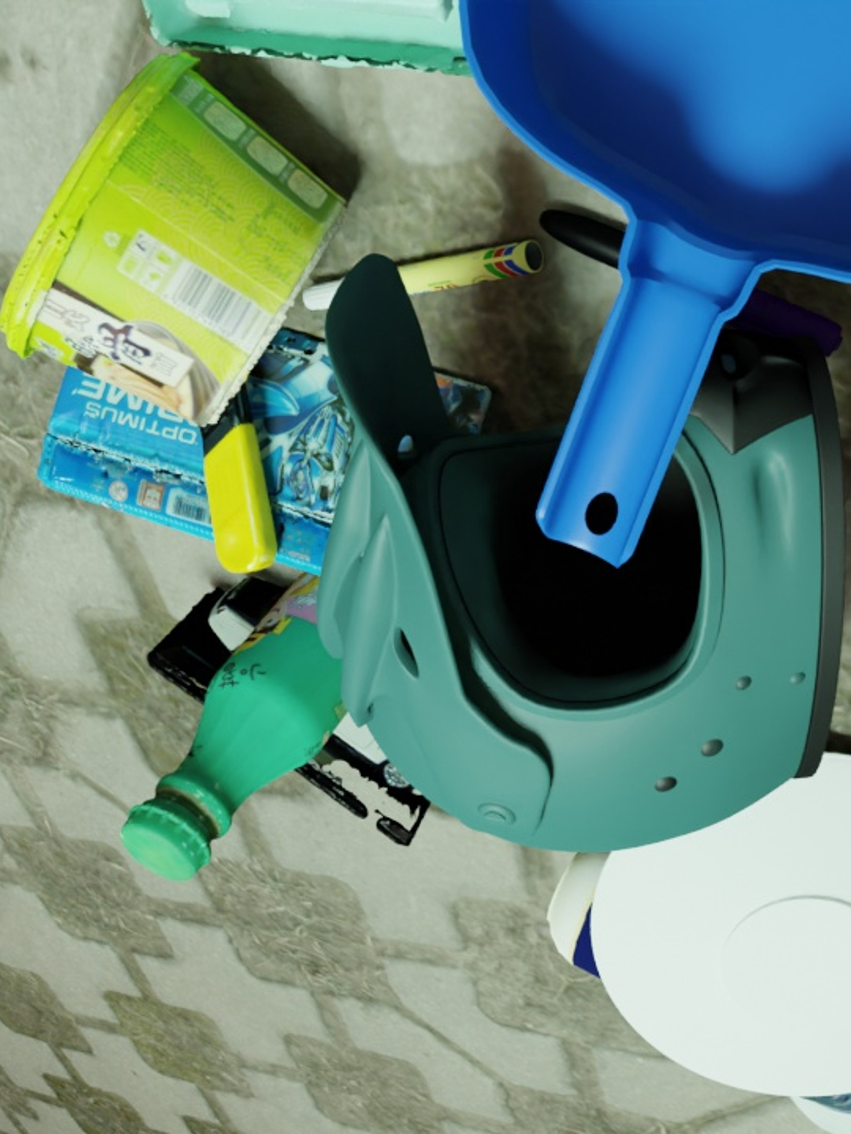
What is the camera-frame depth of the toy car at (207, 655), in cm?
86.8
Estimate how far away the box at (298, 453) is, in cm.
75.3
